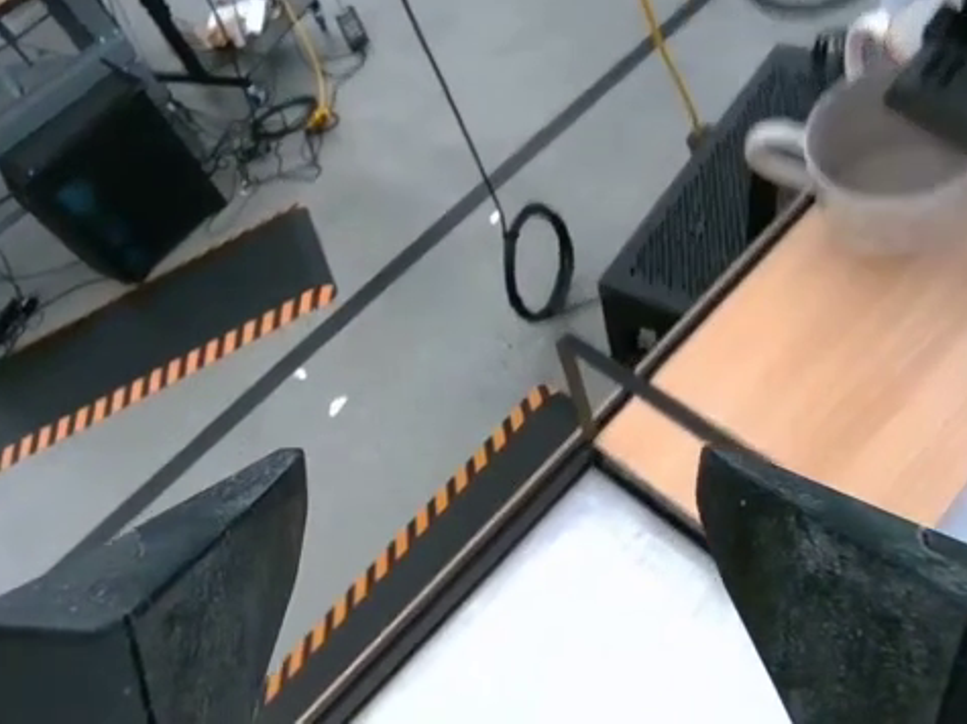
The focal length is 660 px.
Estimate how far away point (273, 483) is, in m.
0.090
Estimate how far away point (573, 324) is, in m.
1.636
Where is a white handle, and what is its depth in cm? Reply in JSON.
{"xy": [774, 143], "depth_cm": 49.4}
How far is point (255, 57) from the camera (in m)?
2.745
